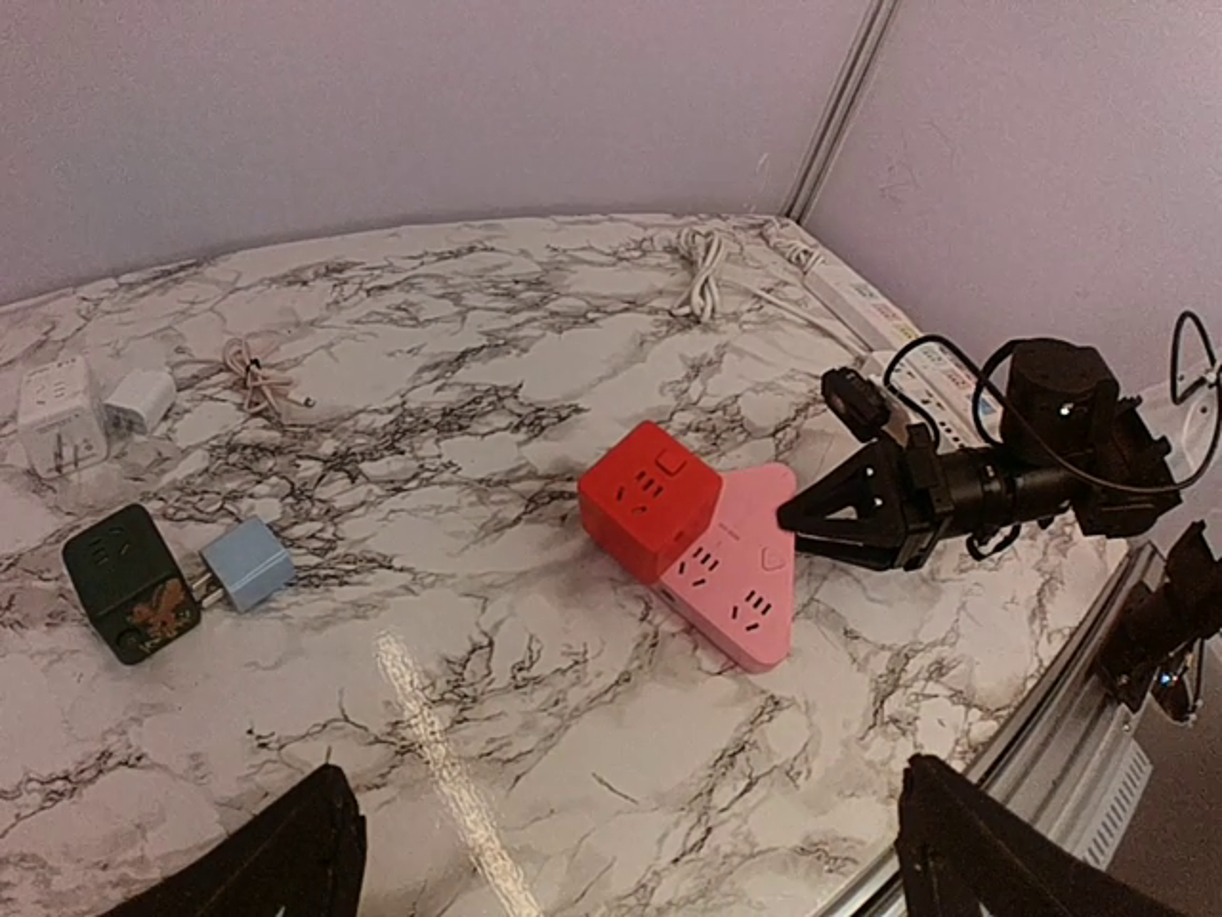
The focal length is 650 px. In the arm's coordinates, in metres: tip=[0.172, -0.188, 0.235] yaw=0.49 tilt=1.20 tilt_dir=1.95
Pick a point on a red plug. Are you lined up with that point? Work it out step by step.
Red plug: pixel (646, 497)
Spot straight below the gripper: (497, 907)
Gap right in the image ≈ 0.052 m
Gap up in the image ≈ 0.202 m
Image right, in the arm's axes = (cos(yaw), sin(yaw)) = (cos(0.49), sin(0.49)) = (0.882, 0.471)
Image up, in the arm's axes = (-sin(yaw), cos(yaw)) = (-0.471, 0.882)
Move = gap right · image right + gap up · image up = 0.052 · (0.882, 0.471) + 0.202 · (-0.471, 0.882) = (-0.049, 0.203) m
New position = tip + move = (0.172, -0.188) + (-0.049, 0.203) = (0.123, 0.015) m
Distance to move = √((-0.049)² + 0.203²) = 0.209 m
Lined up (within 0.02 m)? 0.209 ≥ 0.02, so no
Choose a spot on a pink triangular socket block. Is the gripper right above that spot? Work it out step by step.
Pink triangular socket block: pixel (732, 583)
Spot straight below the gripper: (497, 907)
Gap right in the image ≈ 0.121 m
Gap up in the image ≈ 0.188 m
Image right, in the arm's axes = (cos(yaw), sin(yaw)) = (cos(0.49), sin(0.49)) = (0.882, 0.471)
Image up, in the arm's axes = (-sin(yaw), cos(yaw)) = (-0.471, 0.882)
Move = gap right · image right + gap up · image up = 0.121 · (0.882, 0.471) + 0.188 · (-0.471, 0.882) = (0.018, 0.223) m
New position = tip + move = (0.172, -0.188) + (0.018, 0.223) = (0.190, 0.035) m
Distance to move = √(0.018² + 0.223²) = 0.224 m
Lined up (within 0.02 m)? 0.224 ≥ 0.02, so no
